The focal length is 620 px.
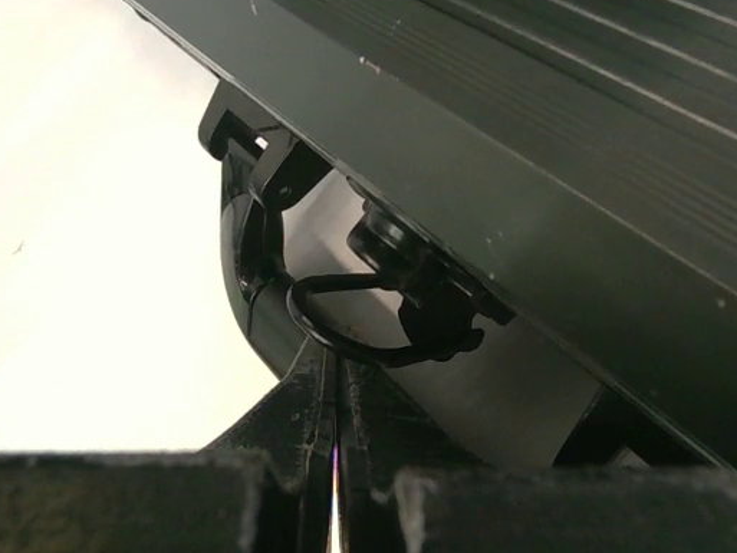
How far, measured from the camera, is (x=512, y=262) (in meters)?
0.07

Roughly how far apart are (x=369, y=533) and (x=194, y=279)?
0.18 metres

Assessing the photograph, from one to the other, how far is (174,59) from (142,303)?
0.340 feet

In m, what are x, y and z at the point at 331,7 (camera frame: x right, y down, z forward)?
(-0.006, -0.040, 0.091)

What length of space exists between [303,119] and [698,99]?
5.4 centimetres

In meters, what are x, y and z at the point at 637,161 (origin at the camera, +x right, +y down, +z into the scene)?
(0.028, -0.012, 0.065)

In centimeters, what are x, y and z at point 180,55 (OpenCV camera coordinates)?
(-7.8, -9.1, 25.1)

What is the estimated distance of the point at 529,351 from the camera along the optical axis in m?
0.16

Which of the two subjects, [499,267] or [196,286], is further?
[196,286]

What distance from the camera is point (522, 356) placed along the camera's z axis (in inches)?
6.24

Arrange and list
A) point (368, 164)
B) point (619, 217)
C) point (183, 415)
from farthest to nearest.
point (183, 415), point (368, 164), point (619, 217)

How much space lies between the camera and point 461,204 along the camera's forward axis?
0.255 ft

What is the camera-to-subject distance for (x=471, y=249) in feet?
0.26

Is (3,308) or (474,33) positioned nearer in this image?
(474,33)

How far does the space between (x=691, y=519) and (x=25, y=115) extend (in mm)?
332

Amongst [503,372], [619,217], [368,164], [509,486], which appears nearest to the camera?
[509,486]

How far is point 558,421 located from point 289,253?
9.6cm

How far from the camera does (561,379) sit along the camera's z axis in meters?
0.15

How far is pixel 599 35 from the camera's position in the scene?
0.07 metres

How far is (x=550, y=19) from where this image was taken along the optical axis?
76 millimetres

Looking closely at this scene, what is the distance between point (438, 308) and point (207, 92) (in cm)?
15.6

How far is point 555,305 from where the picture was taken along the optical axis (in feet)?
0.23

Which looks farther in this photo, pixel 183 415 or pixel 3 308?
pixel 3 308
